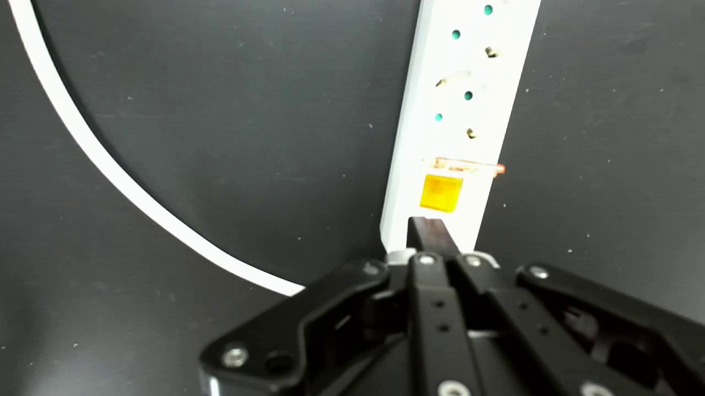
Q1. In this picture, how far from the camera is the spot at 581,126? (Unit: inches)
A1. 9.7 in

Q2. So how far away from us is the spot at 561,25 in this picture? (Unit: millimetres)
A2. 228 mm

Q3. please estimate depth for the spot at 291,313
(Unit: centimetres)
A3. 10.0 cm

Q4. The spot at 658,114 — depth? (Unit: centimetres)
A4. 24.8 cm

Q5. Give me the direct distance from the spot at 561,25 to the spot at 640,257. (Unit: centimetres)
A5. 16.9 cm

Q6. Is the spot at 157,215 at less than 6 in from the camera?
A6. No

